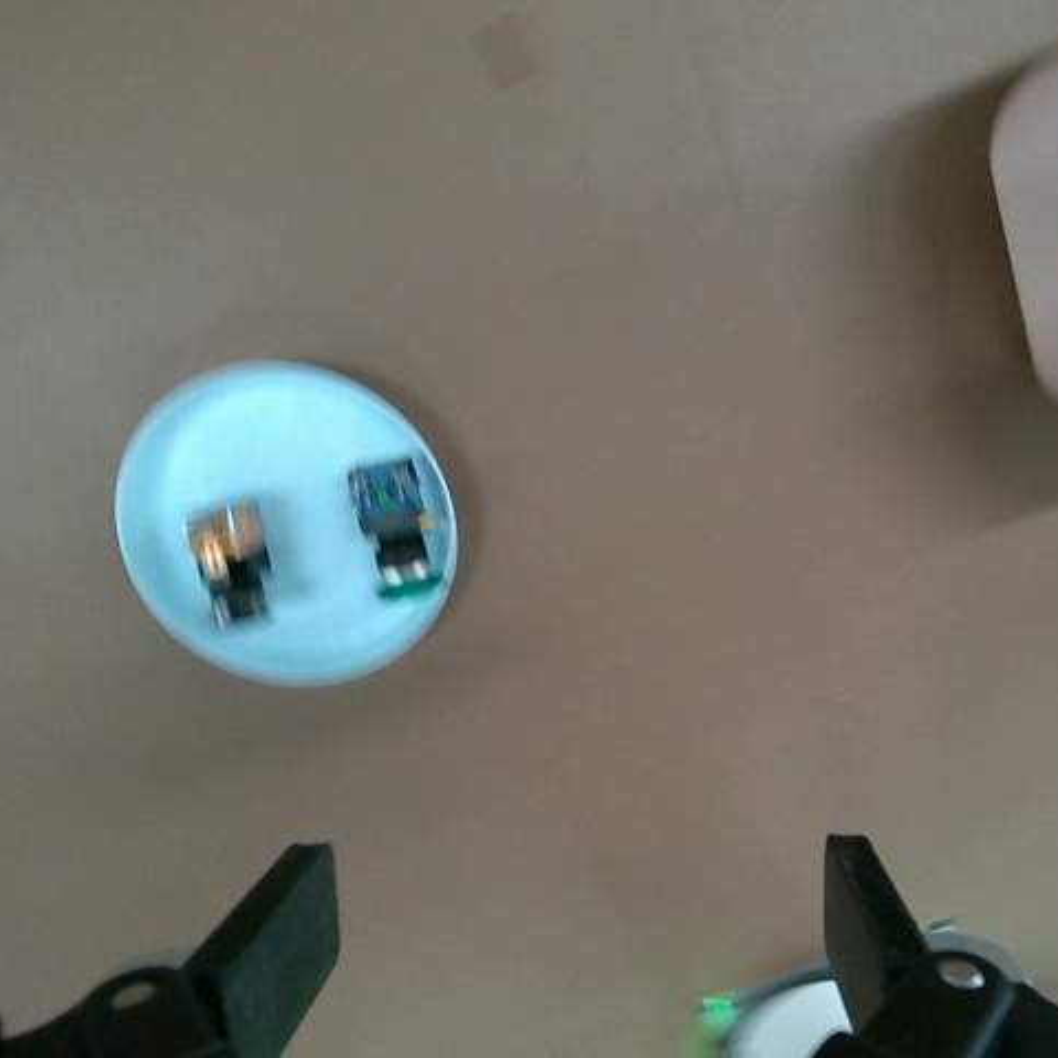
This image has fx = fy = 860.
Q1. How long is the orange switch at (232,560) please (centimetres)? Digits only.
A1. 6.4

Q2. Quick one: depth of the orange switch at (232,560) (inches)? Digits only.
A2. 18.2

